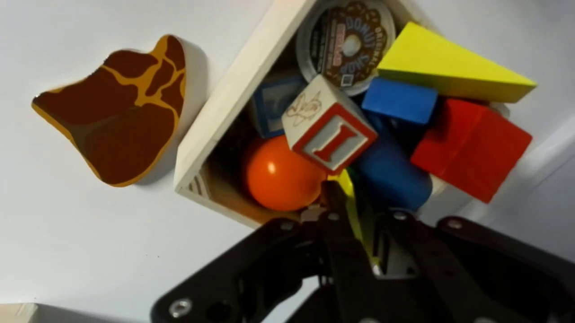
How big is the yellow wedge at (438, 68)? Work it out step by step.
Physical size ≈ 5.7 cm
Opposite edges: (391, 46), (510, 103)
Size in pixels = √((510 − 391)² + (103 − 46)²) = 132 px
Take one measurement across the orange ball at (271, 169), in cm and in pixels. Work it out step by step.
Physical size ≈ 4.7 cm
Opposite edges: (245, 147), (310, 204)
Size in pixels = √((310 − 245)² + (204 − 147)²) = 86 px
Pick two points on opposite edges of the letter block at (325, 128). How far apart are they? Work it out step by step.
Physical size ≈ 4.0 cm
Opposite edges: (293, 101), (357, 155)
Size in pixels = √((357 − 293)² + (155 − 101)²) = 84 px
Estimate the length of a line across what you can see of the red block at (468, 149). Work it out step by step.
Physical size ≈ 3.8 cm
Opposite edges: (450, 184), (491, 108)
Size in pixels = √((491 − 450)² + (184 − 108)²) = 86 px
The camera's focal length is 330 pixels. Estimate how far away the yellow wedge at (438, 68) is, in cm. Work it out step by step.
Depth = focal length × physical size ÷ size in pixels = 330 × 5.7 ÷ 132 = 14.2 cm
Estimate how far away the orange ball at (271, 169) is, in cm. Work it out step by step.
Depth = focal length × physical size ÷ size in pixels = 330 × 4.7 ÷ 86 = 18.0 cm
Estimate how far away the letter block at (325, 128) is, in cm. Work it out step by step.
Depth = focal length × physical size ÷ size in pixels = 330 × 4.0 ÷ 84 = 15.7 cm
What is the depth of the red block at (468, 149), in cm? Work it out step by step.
Depth = focal length × physical size ÷ size in pixels = 330 × 3.8 ÷ 86 = 14.6 cm
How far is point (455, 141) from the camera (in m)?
0.152
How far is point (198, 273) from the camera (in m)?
0.097
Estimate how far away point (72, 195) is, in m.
0.200
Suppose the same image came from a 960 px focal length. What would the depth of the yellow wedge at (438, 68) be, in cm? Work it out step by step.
Depth = focal length × physical size ÷ size in pixels = 960 × 5.7 ÷ 132 = 41.5 cm
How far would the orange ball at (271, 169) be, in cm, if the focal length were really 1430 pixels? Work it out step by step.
Depth = focal length × physical size ÷ size in pixels = 1430 × 4.7 ÷ 86 = 78.2 cm
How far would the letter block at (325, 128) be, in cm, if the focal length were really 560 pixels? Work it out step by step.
Depth = focal length × physical size ÷ size in pixels = 560 × 4.0 ÷ 84 = 26.7 cm
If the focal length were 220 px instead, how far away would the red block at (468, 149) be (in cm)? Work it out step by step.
Depth = focal length × physical size ÷ size in pixels = 220 × 3.8 ÷ 86 = 9.7 cm
